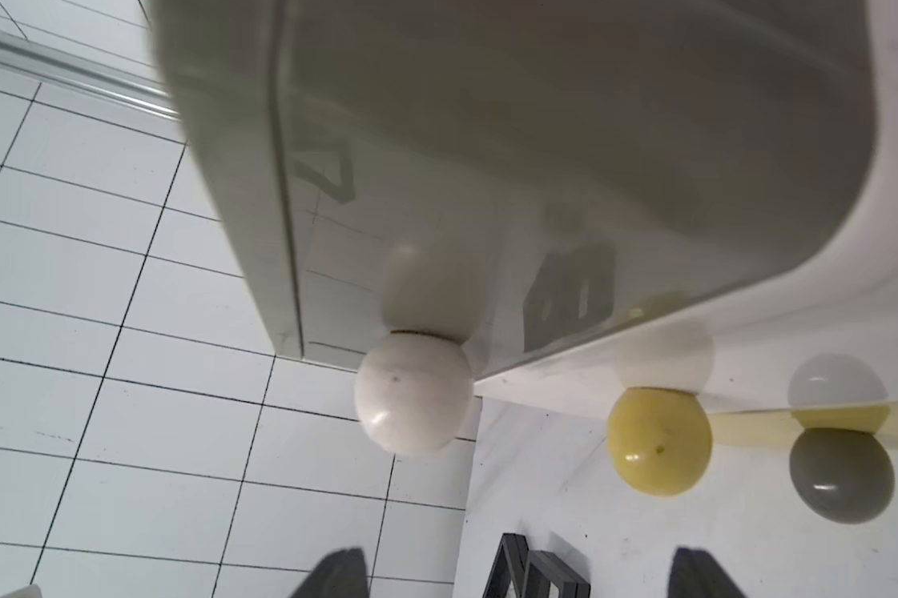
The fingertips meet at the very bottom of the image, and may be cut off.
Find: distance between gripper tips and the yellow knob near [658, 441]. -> 6.0 cm
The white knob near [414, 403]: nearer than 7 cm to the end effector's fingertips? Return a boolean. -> True
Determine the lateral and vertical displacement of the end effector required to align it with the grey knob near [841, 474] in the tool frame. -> Right by 9.7 cm, down by 3.6 cm
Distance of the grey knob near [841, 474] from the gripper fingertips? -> 11.8 cm
